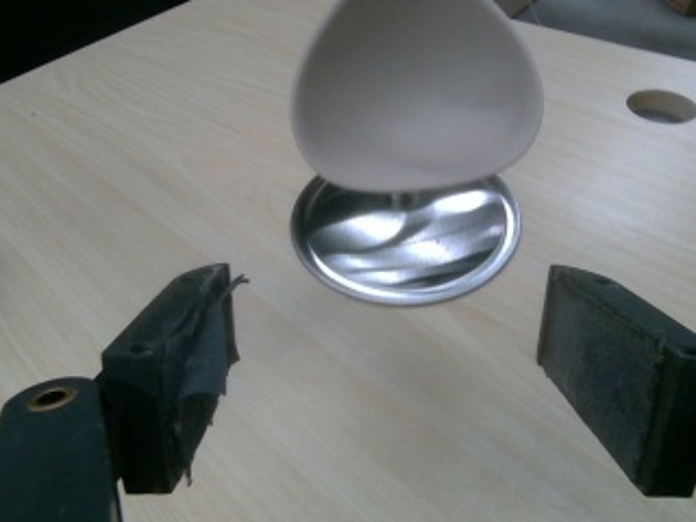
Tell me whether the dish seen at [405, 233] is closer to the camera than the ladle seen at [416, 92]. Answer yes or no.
no
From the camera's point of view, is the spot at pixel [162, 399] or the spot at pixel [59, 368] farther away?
the spot at pixel [59, 368]
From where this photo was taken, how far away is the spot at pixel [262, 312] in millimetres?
275 millimetres
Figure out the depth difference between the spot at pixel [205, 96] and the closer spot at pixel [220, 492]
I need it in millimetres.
222 millimetres
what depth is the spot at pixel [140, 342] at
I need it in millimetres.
68 millimetres
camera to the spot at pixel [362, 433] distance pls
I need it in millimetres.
225 millimetres
